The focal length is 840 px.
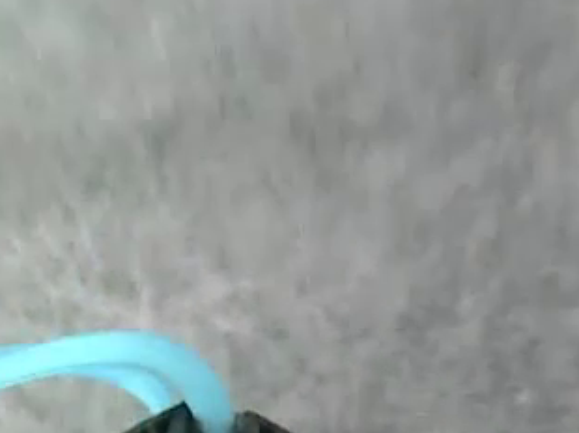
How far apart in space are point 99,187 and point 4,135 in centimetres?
3.6

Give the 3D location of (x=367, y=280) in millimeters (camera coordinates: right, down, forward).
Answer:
(25, 21, 270)

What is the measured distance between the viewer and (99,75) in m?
0.28

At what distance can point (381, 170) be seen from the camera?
27.6 cm

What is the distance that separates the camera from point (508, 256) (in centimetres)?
27.1

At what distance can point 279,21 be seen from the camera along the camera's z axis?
0.934 ft

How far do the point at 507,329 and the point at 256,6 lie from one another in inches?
5.24

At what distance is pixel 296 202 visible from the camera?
0.28 meters

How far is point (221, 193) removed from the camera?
0.28m

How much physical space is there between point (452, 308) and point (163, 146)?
0.11 meters

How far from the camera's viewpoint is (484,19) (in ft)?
0.93

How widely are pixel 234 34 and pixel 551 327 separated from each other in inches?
5.51

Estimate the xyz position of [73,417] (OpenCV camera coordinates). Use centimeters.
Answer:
(-6.9, 6.4, 26.3)

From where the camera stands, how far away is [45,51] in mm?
285

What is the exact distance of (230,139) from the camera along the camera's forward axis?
0.28 metres

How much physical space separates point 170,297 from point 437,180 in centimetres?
9.4

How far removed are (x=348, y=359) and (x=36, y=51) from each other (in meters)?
0.14

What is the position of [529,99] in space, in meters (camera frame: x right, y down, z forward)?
(0.078, -0.037, 0.279)
